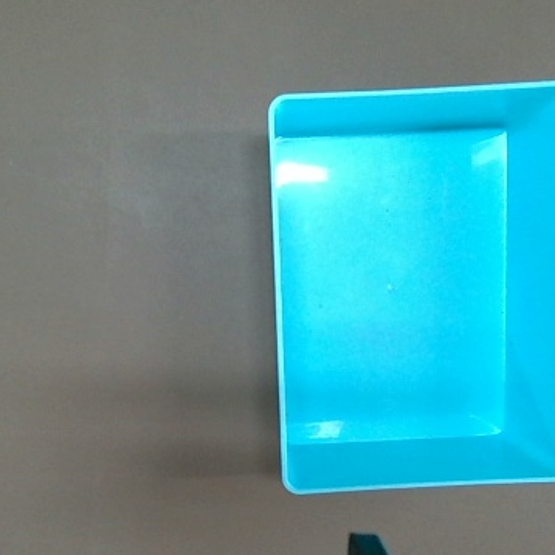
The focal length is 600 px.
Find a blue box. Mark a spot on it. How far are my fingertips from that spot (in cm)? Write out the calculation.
Where the fingertips would meet: pixel (176, 548), depth ≈ 16.4 cm
Blue box: pixel (537, 265), depth ≈ 52.3 cm
Ahead = object depth - fingertip depth = 52.3 - 16.4 = 35.9 cm
Right of the fingertips ≈ 29.2 cm
Down from the fingertips ≈ -11.6 cm
Distance = √(ahead² + right² + down²) = √(35.9² + 29.2² + (-11.6)²) = 47.7 cm
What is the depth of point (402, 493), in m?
0.599
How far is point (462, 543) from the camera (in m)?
0.604
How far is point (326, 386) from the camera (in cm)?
58.8
